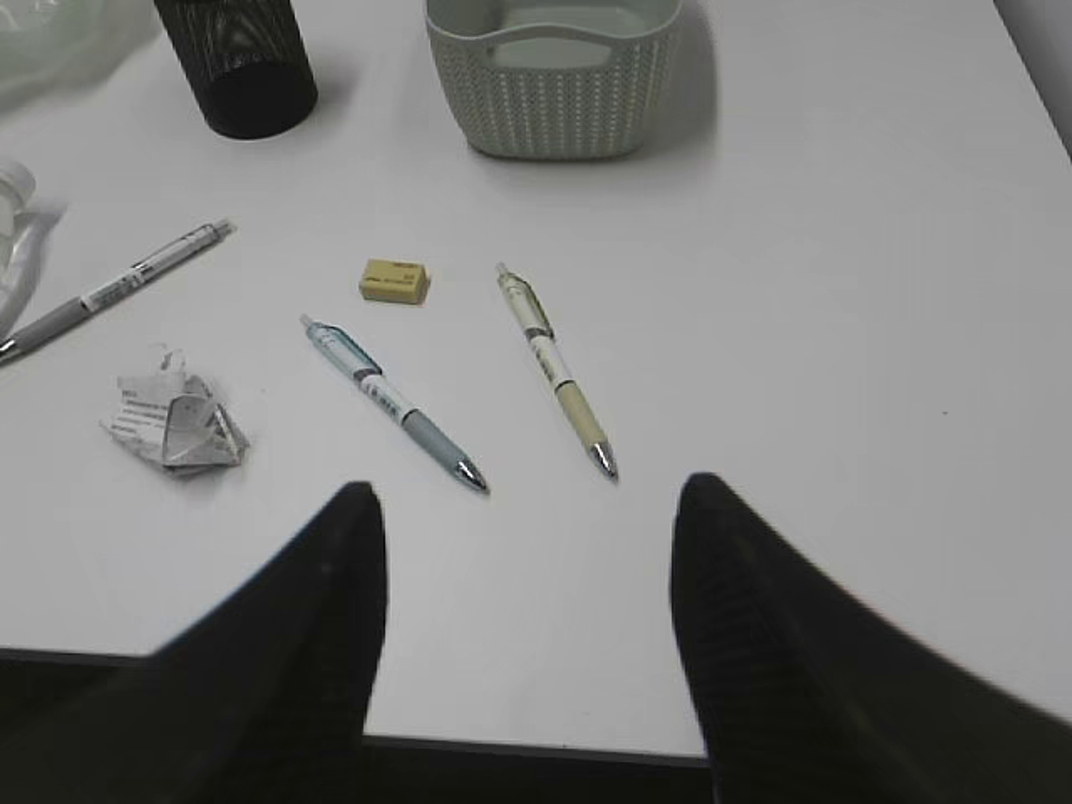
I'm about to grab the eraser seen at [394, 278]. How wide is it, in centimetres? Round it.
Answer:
2 centimetres
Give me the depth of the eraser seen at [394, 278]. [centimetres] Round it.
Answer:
44 centimetres
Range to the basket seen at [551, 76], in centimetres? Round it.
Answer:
45 centimetres
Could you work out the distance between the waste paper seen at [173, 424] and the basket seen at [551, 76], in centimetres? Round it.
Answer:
26 centimetres
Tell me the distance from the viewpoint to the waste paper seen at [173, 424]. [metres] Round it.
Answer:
0.37 metres
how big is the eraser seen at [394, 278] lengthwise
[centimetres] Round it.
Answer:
4 centimetres
